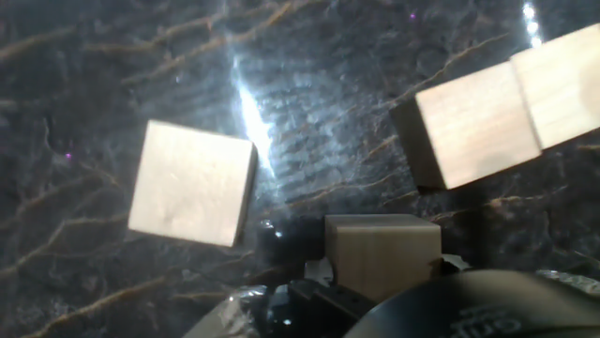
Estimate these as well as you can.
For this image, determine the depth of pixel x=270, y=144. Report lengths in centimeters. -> 24.8 centimeters, roughly.
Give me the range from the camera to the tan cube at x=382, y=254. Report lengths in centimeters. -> Approximately 17.8 centimeters.
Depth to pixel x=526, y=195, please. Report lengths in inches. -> The depth is 10.3 inches.
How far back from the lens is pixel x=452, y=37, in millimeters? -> Its depth is about 256 millimeters.
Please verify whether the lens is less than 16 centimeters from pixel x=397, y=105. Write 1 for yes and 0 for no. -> 0
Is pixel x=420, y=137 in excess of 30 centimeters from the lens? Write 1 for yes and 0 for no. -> 0
